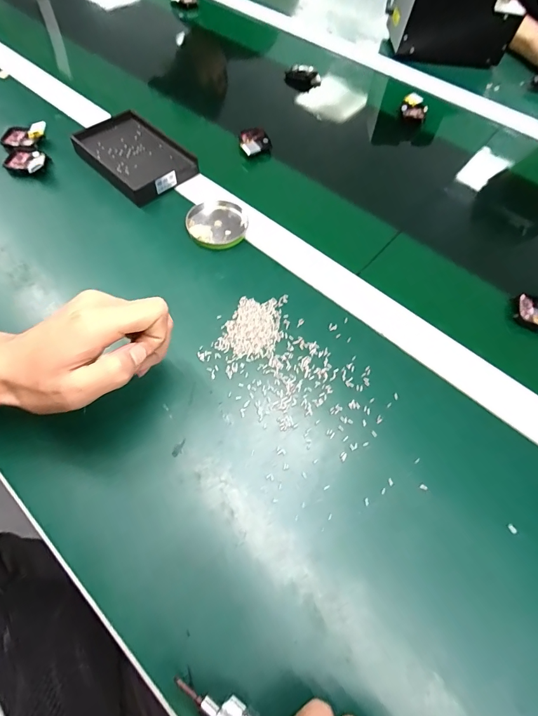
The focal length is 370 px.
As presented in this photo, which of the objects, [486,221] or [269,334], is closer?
[269,334]

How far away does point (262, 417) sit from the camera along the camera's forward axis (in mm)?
304

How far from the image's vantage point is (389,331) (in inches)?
13.66

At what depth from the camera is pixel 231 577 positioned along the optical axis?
0.258m

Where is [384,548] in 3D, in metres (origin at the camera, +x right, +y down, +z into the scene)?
(0.080, 0.132, 0.275)

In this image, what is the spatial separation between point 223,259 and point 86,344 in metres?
0.195

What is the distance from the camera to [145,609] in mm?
246

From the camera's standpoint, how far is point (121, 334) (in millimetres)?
226

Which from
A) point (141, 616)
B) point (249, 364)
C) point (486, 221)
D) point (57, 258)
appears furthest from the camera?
point (486, 221)

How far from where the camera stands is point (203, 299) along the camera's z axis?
347 mm

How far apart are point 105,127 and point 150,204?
137 millimetres

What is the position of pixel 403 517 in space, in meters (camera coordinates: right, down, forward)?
(0.097, 0.114, 0.282)

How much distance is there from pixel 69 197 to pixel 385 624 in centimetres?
48.6

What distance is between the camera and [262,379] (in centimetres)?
31.8

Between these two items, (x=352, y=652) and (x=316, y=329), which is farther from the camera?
(x=316, y=329)

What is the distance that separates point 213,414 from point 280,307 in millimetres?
119

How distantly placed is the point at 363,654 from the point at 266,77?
1.961 metres

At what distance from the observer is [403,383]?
12.78 inches

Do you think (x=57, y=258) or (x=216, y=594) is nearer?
(x=216, y=594)

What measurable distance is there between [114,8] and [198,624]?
1.218m

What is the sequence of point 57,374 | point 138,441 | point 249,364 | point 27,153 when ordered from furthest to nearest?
point 27,153, point 249,364, point 138,441, point 57,374

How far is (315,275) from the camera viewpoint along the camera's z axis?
0.371m

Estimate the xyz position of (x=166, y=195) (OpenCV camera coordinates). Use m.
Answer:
(-0.120, -0.188, 0.410)
